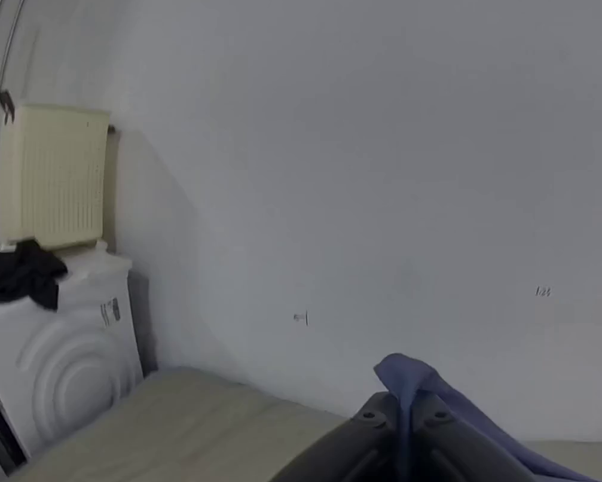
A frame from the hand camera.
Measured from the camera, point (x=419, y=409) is nine centimetres away.
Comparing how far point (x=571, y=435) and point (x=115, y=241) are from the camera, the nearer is point (x=571, y=435).
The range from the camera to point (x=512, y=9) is sixty-one centimetres.
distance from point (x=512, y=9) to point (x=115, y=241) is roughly one hundred fifty-four centimetres
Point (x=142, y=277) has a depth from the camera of one hundred twenty-four centimetres.
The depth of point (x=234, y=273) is one hundred five centimetres.
